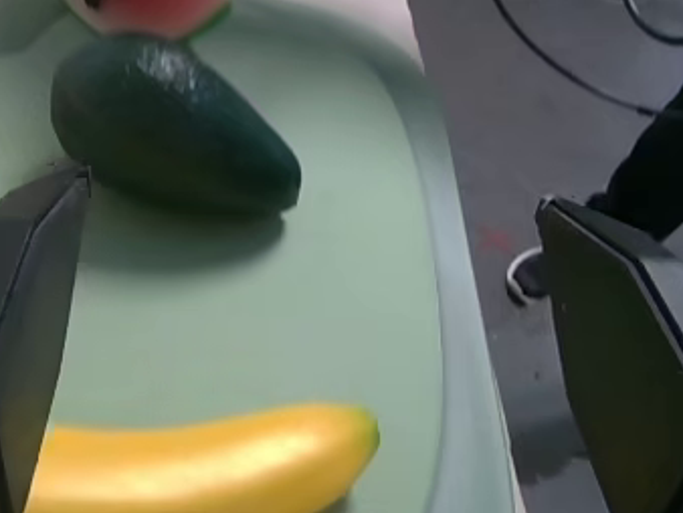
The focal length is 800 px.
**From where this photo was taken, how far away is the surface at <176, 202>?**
approximately 0.274 m

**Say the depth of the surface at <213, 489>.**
approximately 0.190 m

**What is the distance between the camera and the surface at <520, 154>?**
approximately 1.556 m

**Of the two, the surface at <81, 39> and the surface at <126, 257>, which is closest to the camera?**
the surface at <126, 257>

